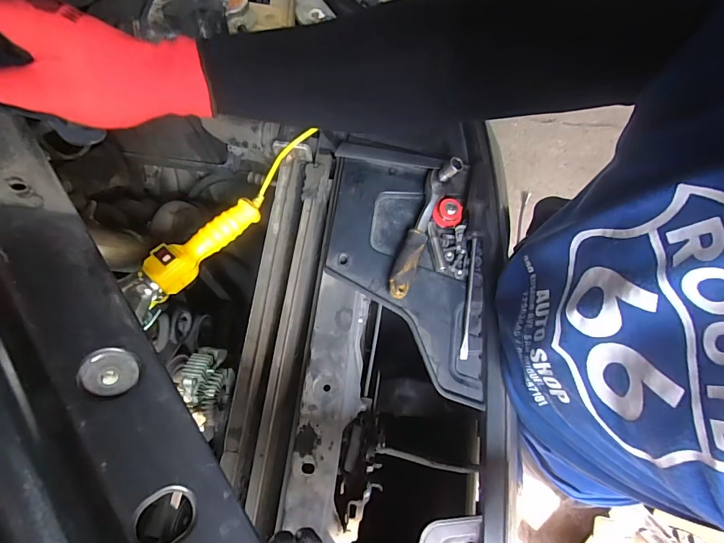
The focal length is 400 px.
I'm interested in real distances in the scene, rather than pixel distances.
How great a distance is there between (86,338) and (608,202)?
335mm

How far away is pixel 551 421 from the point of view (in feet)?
1.258

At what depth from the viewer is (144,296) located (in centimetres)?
46.7

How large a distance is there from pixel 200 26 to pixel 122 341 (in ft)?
1.223

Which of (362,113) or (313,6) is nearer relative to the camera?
(362,113)

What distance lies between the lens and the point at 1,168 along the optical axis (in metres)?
0.266

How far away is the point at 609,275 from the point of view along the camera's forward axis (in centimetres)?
28.0

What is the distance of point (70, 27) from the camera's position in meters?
0.256

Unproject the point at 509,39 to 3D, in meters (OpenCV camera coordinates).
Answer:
(0.113, -0.177, 0.308)

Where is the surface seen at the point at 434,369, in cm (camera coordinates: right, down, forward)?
(8.3, 11.3, 46.5)

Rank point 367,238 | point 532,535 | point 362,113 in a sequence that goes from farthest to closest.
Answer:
point 532,535 → point 367,238 → point 362,113

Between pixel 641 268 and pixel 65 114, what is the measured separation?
386 millimetres

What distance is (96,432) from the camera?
0.699 ft

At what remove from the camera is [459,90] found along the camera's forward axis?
1.097 feet

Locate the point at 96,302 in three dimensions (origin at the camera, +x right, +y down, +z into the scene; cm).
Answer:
(-16.5, 1.9, 25.0)

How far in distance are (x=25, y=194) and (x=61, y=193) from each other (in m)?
0.019

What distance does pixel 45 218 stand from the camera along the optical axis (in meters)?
0.262

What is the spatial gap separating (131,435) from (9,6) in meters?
0.265

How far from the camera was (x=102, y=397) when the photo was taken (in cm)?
22.8

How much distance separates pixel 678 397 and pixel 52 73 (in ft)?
1.406

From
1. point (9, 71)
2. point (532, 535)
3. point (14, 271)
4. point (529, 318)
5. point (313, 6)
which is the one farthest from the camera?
point (532, 535)

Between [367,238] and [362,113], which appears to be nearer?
[362,113]

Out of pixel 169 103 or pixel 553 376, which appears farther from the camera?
pixel 553 376
